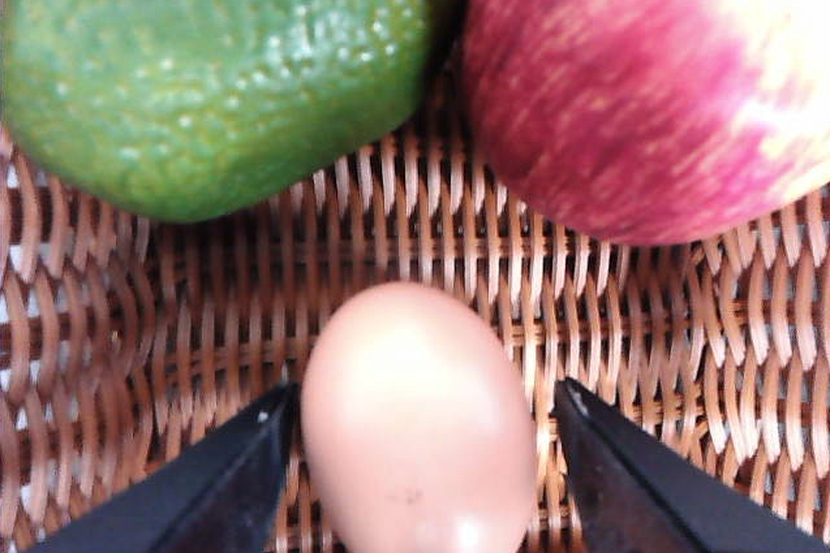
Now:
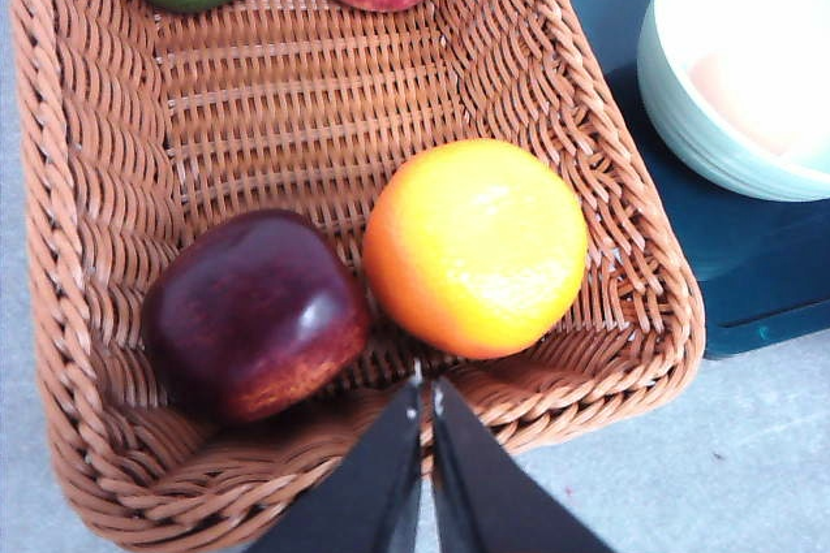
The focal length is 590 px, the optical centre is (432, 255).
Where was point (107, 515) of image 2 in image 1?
out of view
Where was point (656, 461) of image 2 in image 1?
out of view
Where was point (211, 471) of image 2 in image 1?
out of view
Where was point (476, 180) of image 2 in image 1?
out of view
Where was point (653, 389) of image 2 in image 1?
out of view
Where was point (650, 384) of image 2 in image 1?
out of view
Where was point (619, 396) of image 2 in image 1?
out of view
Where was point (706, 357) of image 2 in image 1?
out of view
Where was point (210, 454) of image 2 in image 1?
out of view
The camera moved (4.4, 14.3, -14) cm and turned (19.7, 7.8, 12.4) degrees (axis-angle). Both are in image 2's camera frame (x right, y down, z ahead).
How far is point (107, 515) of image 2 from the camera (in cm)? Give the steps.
Same point in image 1: out of view, so can't triangulate
Depth: about 13.9 cm
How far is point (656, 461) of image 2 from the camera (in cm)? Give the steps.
Same point in image 1: out of view, so can't triangulate
Depth: about 24.1 cm
